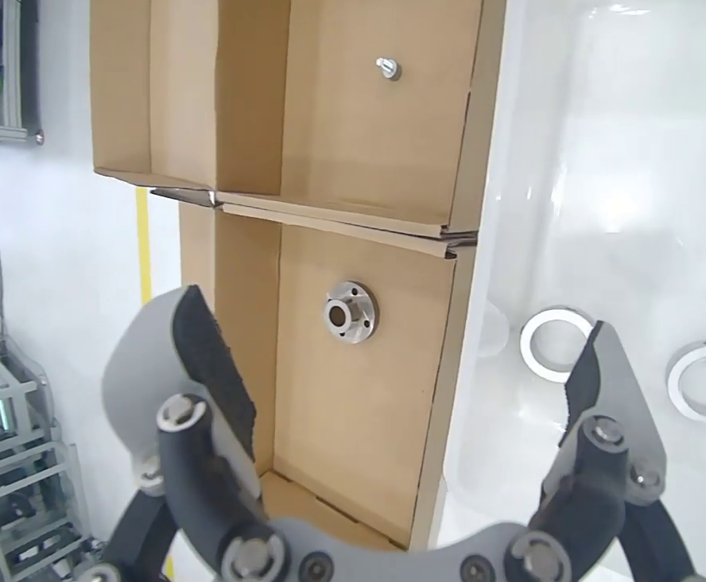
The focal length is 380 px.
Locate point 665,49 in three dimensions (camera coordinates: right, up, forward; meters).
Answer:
(0.174, 0.137, 0.190)

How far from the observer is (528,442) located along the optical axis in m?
0.267

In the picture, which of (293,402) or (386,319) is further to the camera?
(293,402)

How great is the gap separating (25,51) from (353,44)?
3.225 m

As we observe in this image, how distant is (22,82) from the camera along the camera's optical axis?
2501 mm

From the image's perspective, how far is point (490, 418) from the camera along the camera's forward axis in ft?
0.929

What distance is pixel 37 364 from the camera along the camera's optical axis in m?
3.241

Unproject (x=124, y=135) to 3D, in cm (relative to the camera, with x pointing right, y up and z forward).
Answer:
(-26.8, 18.2, 47.1)

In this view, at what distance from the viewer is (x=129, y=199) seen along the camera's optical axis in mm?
1949

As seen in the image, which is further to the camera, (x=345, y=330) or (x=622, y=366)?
(x=345, y=330)

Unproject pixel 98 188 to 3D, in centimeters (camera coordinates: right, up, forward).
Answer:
(-133.5, 54.1, 212.0)

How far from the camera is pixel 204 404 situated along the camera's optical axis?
8.4 centimetres

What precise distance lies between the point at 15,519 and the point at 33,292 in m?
2.182

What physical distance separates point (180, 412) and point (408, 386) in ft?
0.841

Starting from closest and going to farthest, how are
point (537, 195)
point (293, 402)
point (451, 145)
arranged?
point (537, 195), point (451, 145), point (293, 402)

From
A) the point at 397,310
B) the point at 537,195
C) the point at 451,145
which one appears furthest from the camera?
the point at 397,310

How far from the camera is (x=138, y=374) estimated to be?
90mm

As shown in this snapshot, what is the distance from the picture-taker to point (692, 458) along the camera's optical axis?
0.670 feet

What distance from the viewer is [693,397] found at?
0.202 meters

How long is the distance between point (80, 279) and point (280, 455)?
2.541 metres

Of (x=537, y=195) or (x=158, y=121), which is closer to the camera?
(x=537, y=195)

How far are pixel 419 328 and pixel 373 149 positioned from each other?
0.486 feet

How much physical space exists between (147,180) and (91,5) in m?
0.223
